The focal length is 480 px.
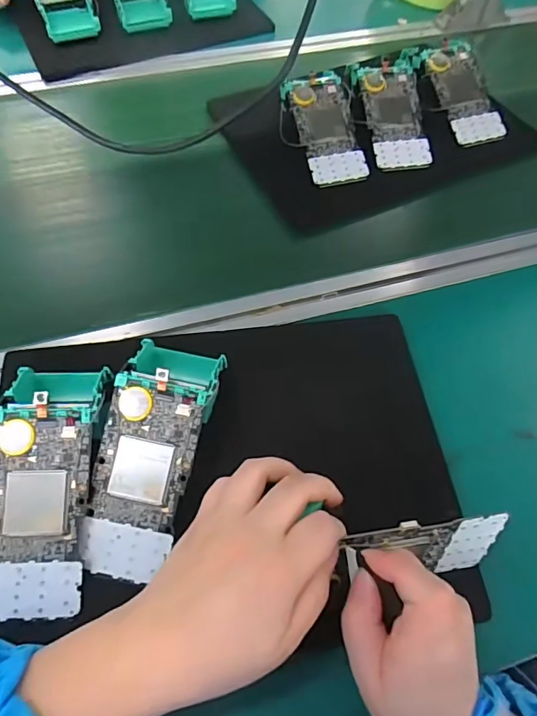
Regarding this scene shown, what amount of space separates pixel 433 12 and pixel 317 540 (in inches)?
32.53

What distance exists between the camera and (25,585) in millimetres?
314

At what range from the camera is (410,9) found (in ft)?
2.470

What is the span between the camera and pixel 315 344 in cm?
42.9

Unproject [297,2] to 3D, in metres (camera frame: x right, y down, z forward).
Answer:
(0.050, -0.618, 0.835)

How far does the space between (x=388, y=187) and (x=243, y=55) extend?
13.88 inches

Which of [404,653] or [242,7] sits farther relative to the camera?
[242,7]

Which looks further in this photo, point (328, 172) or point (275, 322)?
point (328, 172)

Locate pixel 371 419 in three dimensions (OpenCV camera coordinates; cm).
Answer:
(8.5, 5.1, 39.9)

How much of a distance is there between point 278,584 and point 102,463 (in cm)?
16.0

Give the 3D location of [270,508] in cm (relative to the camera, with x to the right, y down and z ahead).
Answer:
(0.1, 8.4, 26.8)

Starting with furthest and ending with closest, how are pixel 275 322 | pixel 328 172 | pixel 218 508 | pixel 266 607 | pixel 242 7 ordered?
pixel 242 7, pixel 328 172, pixel 275 322, pixel 218 508, pixel 266 607

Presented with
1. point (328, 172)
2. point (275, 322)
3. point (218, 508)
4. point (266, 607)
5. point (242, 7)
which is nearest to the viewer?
point (266, 607)

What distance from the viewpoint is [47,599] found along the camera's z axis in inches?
12.29

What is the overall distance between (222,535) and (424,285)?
0.332 metres

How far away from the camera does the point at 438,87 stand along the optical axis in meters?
0.584

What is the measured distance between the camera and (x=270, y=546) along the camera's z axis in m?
0.252

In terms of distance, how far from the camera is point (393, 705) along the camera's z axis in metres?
0.246

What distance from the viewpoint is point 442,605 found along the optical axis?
23.3 cm

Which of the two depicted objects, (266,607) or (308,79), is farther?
(308,79)

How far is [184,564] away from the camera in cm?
26.0

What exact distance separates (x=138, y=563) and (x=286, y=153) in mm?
452

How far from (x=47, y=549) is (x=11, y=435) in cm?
8.1
